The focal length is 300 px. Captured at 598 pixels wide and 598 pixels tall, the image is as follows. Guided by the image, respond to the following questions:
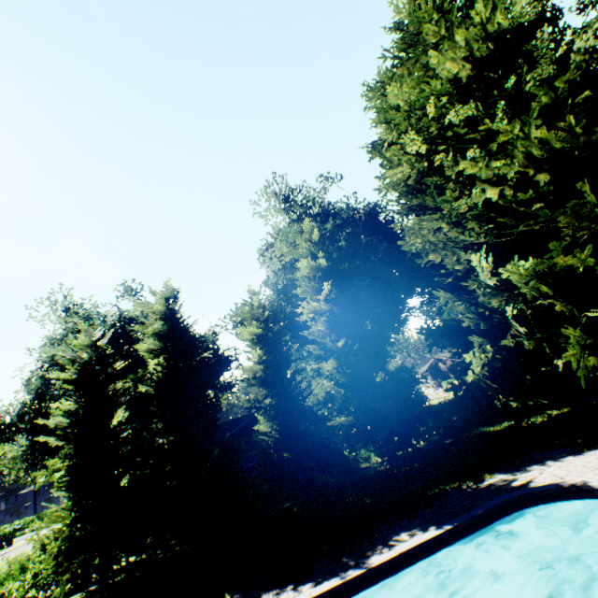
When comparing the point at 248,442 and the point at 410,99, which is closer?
the point at 410,99

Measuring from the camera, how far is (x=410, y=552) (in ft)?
26.4

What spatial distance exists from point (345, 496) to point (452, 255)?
1313 centimetres

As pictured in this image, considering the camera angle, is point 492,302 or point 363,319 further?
point 363,319

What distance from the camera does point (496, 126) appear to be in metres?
11.3

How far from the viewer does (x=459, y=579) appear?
26.1ft

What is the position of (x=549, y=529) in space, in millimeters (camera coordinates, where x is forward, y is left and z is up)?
(8539, -7165, -6578)

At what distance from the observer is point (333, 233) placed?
30.5m

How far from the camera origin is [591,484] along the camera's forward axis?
320 inches

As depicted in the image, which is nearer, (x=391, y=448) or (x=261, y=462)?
(x=391, y=448)

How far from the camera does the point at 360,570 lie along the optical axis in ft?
25.4

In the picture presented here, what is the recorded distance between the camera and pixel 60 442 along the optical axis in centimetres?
1452

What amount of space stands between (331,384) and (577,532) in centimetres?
1231

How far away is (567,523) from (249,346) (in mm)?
14951

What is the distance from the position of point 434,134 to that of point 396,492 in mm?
16097

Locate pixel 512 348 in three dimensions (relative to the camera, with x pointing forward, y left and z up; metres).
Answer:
(13.46, -9.61, -2.21)

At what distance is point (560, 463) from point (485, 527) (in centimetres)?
391

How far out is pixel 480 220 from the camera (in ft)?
47.2

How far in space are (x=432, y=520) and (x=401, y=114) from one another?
64.1ft

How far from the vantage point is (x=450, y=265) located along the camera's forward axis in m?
16.0

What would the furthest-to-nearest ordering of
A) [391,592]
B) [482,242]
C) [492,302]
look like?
[482,242]
[492,302]
[391,592]

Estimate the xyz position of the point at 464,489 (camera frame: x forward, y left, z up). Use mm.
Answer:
(10547, -5850, -6707)

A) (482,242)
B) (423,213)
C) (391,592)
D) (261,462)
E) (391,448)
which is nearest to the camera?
(391,592)
